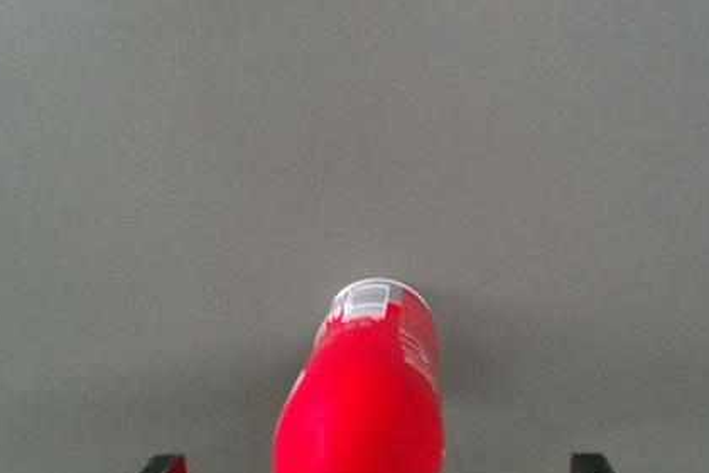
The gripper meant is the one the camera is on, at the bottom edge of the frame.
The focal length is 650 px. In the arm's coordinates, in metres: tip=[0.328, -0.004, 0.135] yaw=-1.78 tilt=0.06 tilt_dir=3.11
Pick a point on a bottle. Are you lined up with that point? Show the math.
Bottle: pixel (358, 443)
Spot straight below the gripper: (375, 437)
Offset right in the picture ~ -0.004 m
Offset up in the picture ~ -0.001 m
Picture right, in the arm's axes = (cos(yaw), sin(yaw)) = (cos(-1.78), sin(-1.78)) = (-0.208, -0.978)
Picture up, in the arm's axes = (-sin(yaw), cos(yaw)) = (0.978, -0.208)
Move = offset right * picture right + offset up * picture up = -0.004 * (-0.208, -0.978) + (-0.001) * (0.978, -0.208) = (0.000, 0.004) m
Target = tip + move = (0.328, -0.004) + (0.000, 0.004) = (0.328, 0.000) m
Distance to move = sqrt(0.000**2 + 0.004**2) = 0.004 m
Lined up (within 0.02 m)? 0.004 < 0.02, so yes
